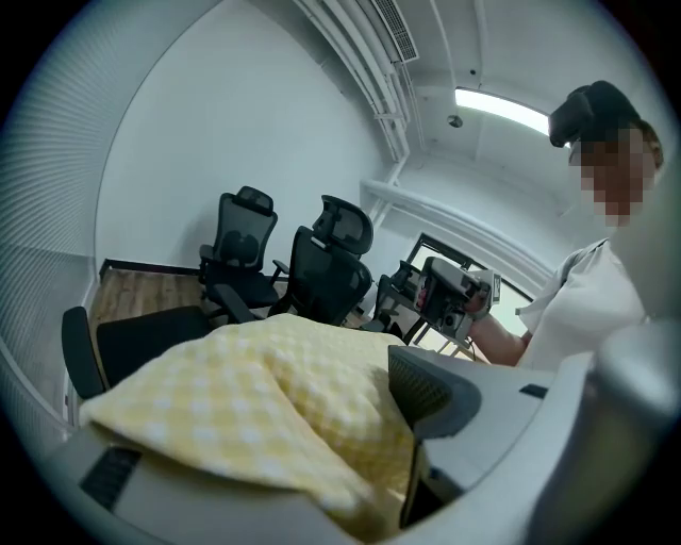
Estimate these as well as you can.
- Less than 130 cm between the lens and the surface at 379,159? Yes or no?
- no
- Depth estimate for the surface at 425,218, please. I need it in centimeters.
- around 240 cm
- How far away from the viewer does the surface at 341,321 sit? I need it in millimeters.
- around 691 mm
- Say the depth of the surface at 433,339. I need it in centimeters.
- around 232 cm
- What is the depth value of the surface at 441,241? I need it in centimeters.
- around 235 cm
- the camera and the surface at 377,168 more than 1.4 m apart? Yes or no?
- yes
